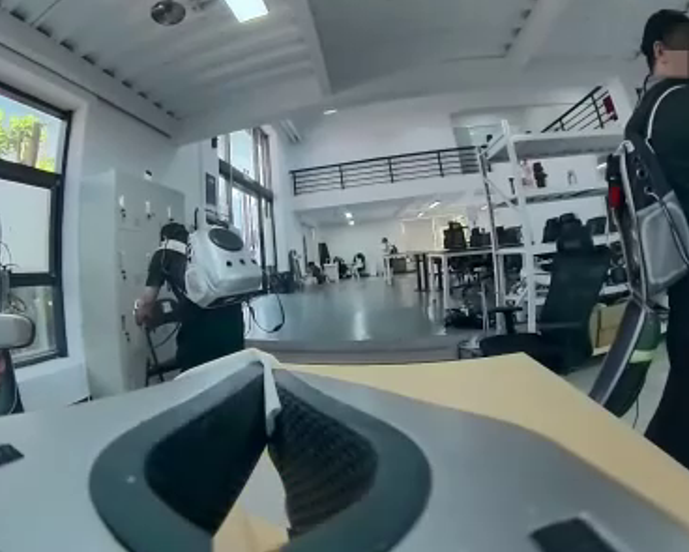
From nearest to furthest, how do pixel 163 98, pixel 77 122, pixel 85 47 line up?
pixel 85 47
pixel 77 122
pixel 163 98

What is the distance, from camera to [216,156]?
3.548m

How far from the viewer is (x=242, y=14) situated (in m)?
1.082

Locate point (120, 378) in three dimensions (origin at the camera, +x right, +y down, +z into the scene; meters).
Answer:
(-1.522, 0.805, 1.596)

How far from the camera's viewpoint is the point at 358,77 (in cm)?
234.0

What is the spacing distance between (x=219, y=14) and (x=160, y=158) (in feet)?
5.657

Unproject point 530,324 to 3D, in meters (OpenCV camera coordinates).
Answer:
(1.328, 0.369, 1.963)

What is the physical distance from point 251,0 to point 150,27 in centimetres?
93.5

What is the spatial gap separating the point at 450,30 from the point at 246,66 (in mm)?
1794

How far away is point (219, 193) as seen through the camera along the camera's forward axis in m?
3.687

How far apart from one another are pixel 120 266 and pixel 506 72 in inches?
149.80

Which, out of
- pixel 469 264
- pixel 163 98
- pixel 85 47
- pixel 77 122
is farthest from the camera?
pixel 469 264

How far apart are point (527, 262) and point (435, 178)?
3.060 metres

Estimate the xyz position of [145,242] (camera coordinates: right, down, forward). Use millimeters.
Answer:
(-1502, -220, 1801)

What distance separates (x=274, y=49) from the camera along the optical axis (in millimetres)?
1810

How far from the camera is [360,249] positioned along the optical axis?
5.342 m

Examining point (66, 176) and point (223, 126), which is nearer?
point (66, 176)

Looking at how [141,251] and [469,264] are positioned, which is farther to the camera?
[469,264]

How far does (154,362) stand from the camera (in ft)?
5.680

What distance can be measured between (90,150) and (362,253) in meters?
4.497

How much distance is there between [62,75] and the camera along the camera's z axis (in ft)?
3.676

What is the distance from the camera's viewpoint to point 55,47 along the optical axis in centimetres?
94.3

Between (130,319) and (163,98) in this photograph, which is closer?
(130,319)
